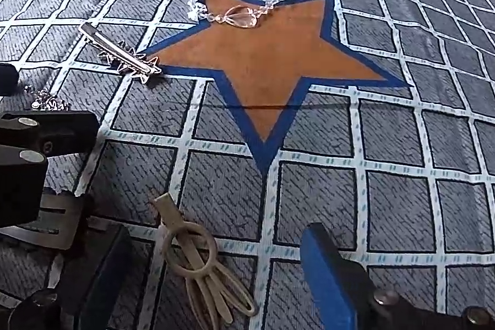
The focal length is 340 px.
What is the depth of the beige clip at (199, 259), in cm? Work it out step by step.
Actual size ≈ 1.8 cm
Opposite edges: (174, 273), (217, 250)
Size in the image = sqrt((217 - 174)^2 + (273 - 250)^2) = 49 px
Depth = focal length * actual size / size in the image = 340 * 1.8 / 49 = 12.5 cm
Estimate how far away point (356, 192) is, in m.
0.134
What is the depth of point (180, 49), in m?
0.186
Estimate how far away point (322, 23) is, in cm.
20.2
